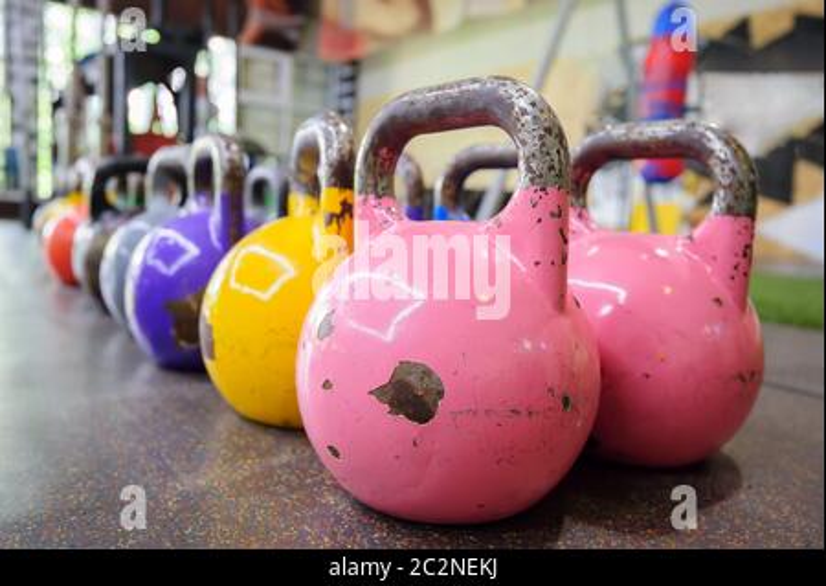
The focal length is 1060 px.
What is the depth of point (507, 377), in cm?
71.6
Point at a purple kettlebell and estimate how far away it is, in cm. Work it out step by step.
Pixel: (186, 258)
Edges: (151, 357), (230, 138)
Size in the image = sqrt((230 - 151)^2 + (357 - 138)^2) = 233 px
Actual size ≈ 24.8 cm
Depth = focal length * actual size / size in the image = 1060 * 24.8 / 233 = 112.8 cm
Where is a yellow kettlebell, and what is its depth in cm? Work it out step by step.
Pixel: (281, 278)
Edges: (234, 406), (336, 116)
Size in the image = sqrt((336 - 234)^2 + (406 - 116)^2) = 307 px
Actual size ≈ 27.5 cm
Depth = focal length * actual size / size in the image = 1060 * 27.5 / 307 = 95.0 cm
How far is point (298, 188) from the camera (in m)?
1.040
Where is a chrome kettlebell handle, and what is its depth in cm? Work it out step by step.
Pixel: (467, 114)
Edges: (366, 135), (560, 127)
Size in the image = sqrt((560 - 366)^2 + (135 - 127)^2) = 194 px
Actual size ≈ 14.0 cm
Depth = focal length * actual size / size in the image = 1060 * 14.0 / 194 = 76.5 cm
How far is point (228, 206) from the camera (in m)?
1.111
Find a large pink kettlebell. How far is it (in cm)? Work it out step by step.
Pixel: (452, 338)
Edges: (434, 518), (478, 81)
Size in the image = sqrt((478 - 434)^2 + (518 - 81)^2) = 439 px
Actual size ≈ 30.6 cm
Depth = focal length * actual size / size in the image = 1060 * 30.6 / 439 = 73.9 cm
